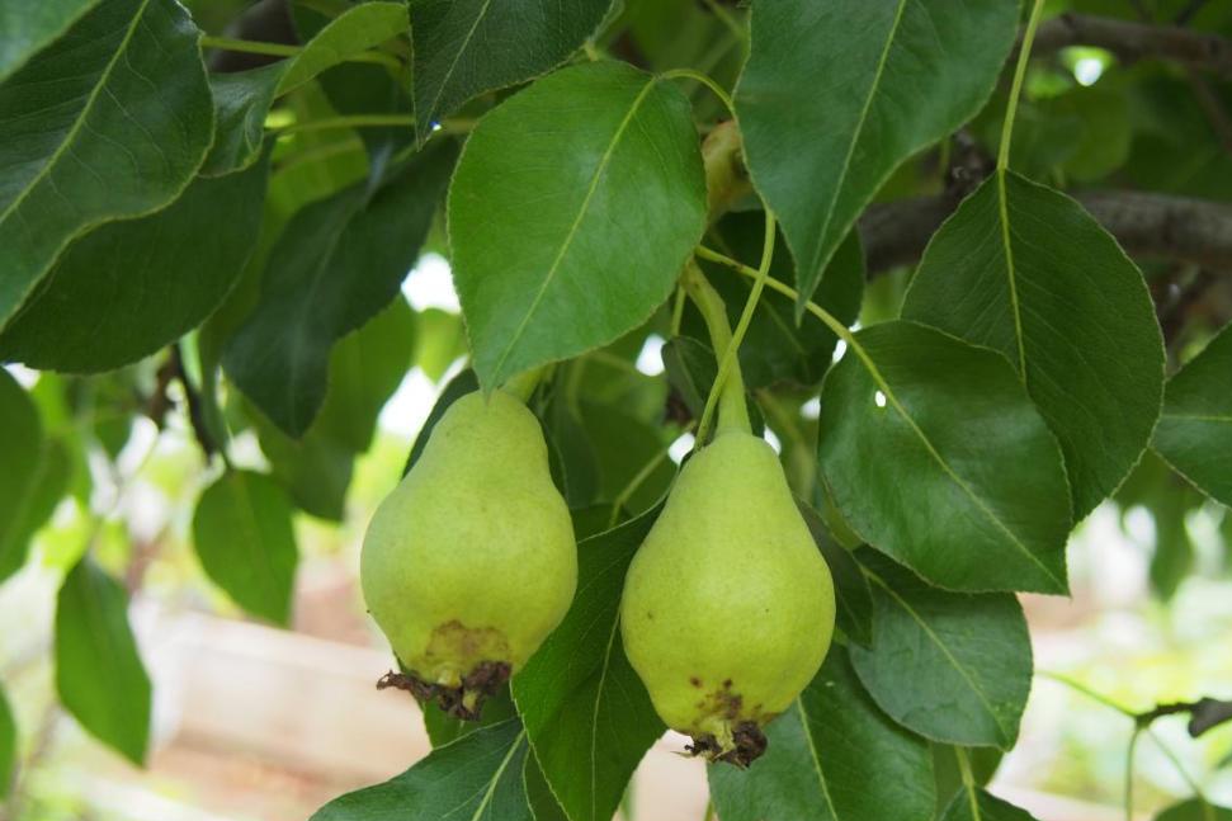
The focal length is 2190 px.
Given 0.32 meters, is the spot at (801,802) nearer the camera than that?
No.
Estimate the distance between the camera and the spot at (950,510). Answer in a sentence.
The spot at (950,510) has a depth from the camera of 0.455 meters.
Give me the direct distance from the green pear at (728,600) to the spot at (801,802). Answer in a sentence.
The vector from the green pear at (728,600) to the spot at (801,802) has a length of 0.103 meters.
